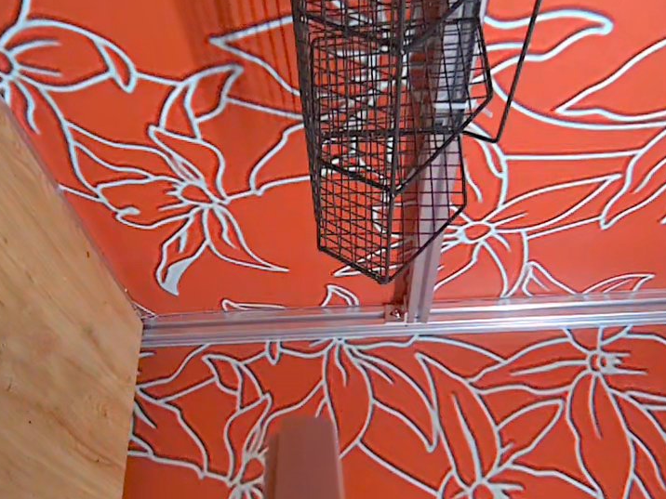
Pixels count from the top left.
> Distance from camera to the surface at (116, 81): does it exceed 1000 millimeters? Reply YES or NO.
NO.
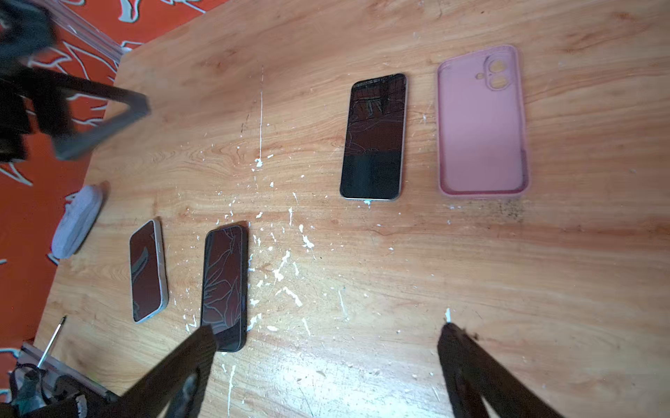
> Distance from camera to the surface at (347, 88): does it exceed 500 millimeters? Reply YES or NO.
NO.
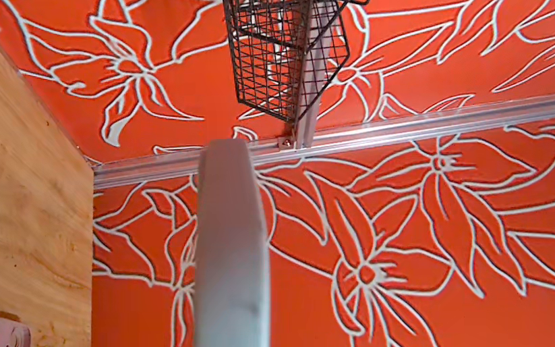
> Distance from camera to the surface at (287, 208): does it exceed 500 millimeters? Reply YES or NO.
YES.
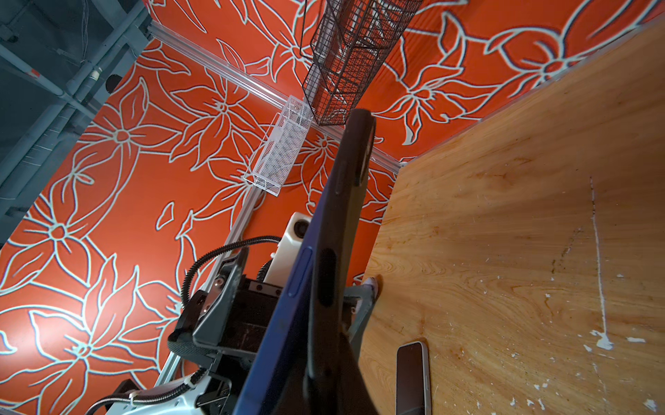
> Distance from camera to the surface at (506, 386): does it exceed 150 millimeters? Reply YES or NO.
YES.
